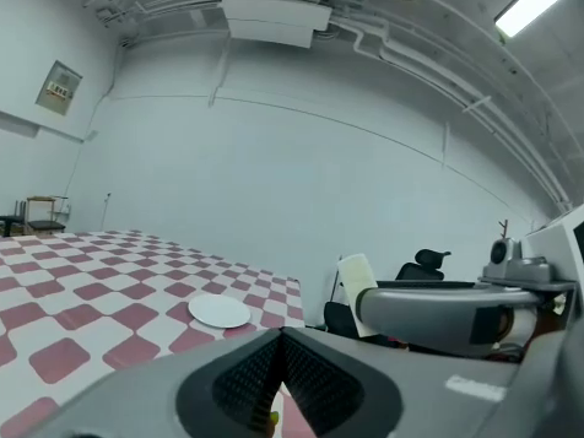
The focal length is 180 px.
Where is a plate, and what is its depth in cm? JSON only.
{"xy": [220, 312], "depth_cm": 43.1}
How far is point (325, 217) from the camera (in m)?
1.65
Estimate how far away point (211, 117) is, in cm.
162.9
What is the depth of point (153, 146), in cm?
167.6
